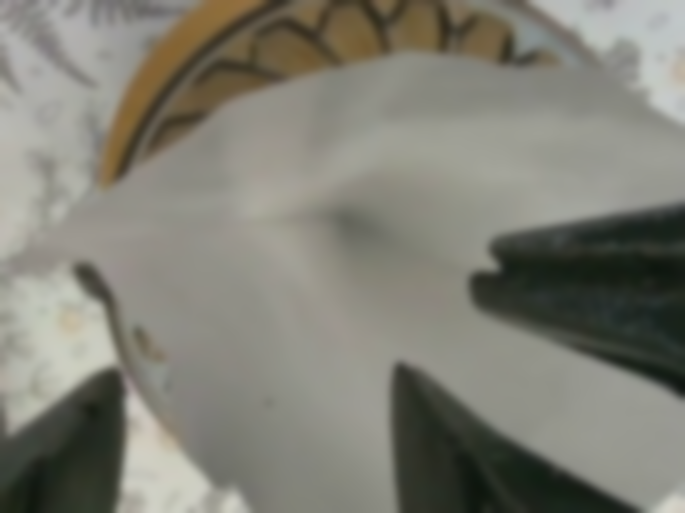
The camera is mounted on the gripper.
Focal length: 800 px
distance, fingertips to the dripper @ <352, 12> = 7.2 cm
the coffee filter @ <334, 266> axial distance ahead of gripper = 3.0 cm
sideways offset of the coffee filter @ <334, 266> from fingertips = 1.7 cm right
